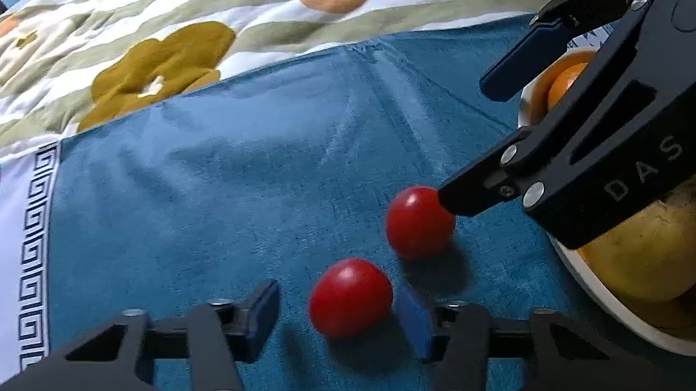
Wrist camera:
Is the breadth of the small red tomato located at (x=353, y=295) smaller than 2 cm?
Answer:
no
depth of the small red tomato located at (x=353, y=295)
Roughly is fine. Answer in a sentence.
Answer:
From where the picture was taken, the small red tomato located at (x=353, y=295) is about 15 cm away.
